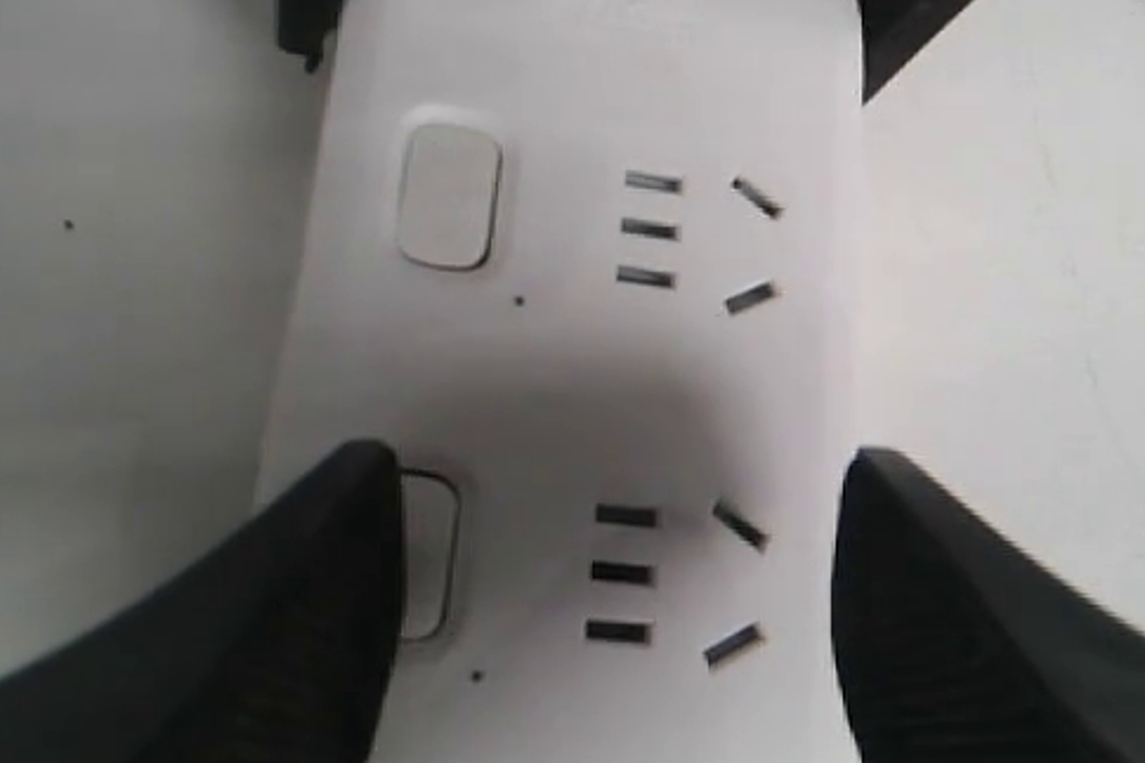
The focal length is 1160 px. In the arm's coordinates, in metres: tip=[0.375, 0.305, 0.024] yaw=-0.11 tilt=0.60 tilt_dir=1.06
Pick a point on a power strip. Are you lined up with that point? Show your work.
Power strip: pixel (577, 296)
Spot straight below the gripper: (581, 579)
Gap right in the image ≈ -0.001 m
Gap up in the image ≈ 0.033 m
Image right, in the arm's axes = (cos(yaw), sin(yaw)) = (cos(-0.11), sin(-0.11)) = (0.994, -0.110)
Image up, in the arm's axes = (-sin(yaw), cos(yaw)) = (0.110, 0.994)
Move = gap right * image right + gap up * image up = -0.001 * (0.994, -0.110) + 0.033 * (0.110, 0.994) = (0.003, 0.033) m
Goal = tip + move = (0.375, 0.305) + (0.003, 0.033) = (0.378, 0.338) m
Distance to move = sqrt(0.003^2 + 0.033^2) = 0.033 m
Lined up (within 0.02 m)? 0.033 >= 0.02, so no
